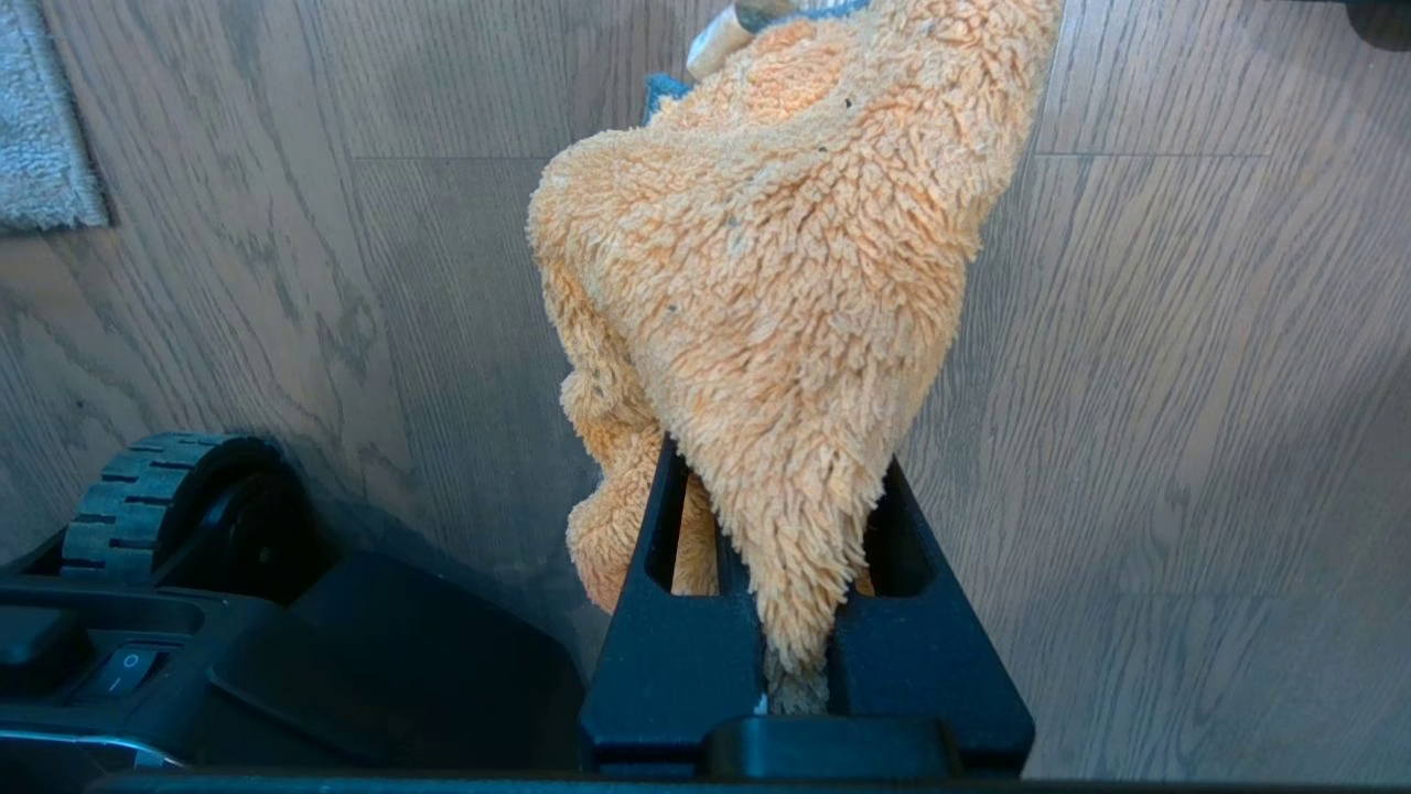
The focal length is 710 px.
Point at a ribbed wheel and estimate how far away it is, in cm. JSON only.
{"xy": [144, 505], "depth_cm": 38.6}
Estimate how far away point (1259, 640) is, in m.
0.539
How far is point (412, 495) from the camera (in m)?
0.508
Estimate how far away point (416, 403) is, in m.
0.473
